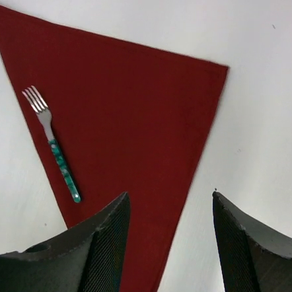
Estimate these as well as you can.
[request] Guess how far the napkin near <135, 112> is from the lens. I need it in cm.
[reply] ~42.2 centimetres
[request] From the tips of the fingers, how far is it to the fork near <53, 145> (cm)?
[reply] ~35.3 centimetres
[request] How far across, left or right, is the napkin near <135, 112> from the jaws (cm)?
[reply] 5.8 centimetres to the left
